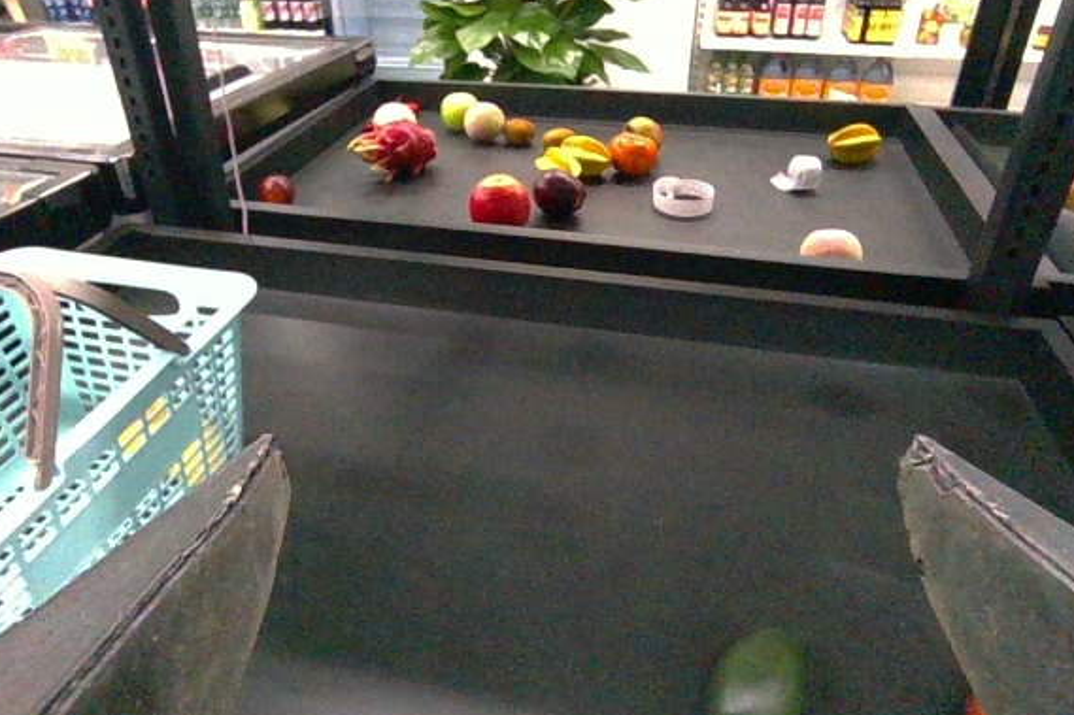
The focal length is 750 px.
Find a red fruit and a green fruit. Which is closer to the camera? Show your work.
Red fruit: pixel (499, 200), depth ~ 113.9 cm
Green fruit: pixel (759, 681), depth ~ 48.0 cm
Depths: 48.0 < 113.9
Closer to the camera: green fruit
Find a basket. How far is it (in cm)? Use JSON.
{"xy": [125, 425], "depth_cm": 48.4}
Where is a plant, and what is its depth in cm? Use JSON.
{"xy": [495, 34], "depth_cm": 223.2}
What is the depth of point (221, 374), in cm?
60.1
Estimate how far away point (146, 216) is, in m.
1.06
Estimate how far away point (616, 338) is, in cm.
89.9
